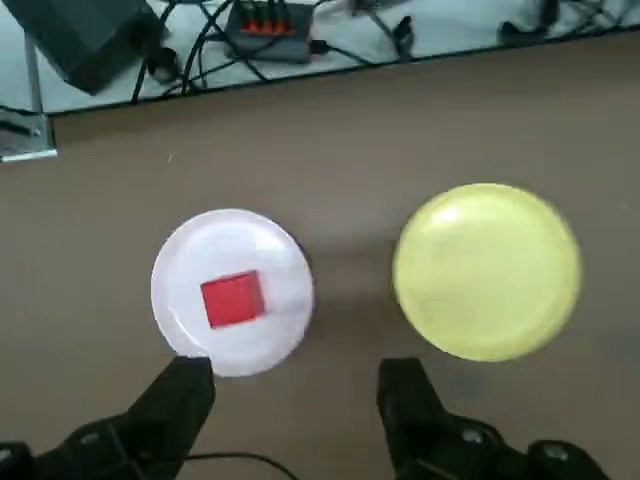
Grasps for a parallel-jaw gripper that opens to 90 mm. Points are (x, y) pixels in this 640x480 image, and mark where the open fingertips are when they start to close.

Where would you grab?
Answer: [[229, 263], [245, 332]]

